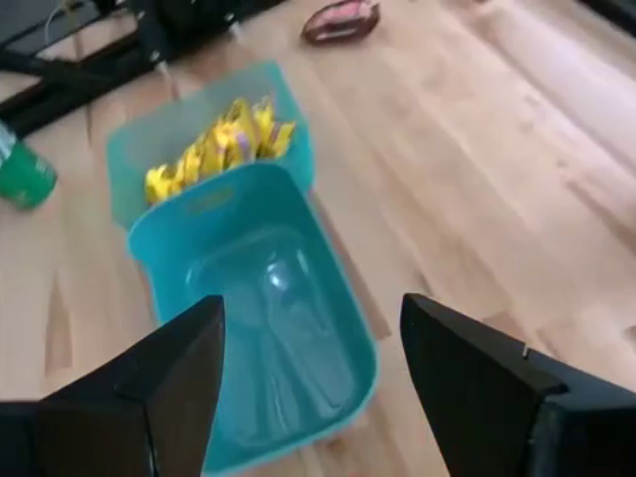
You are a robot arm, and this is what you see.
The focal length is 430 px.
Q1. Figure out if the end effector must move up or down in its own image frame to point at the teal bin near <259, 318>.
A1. down

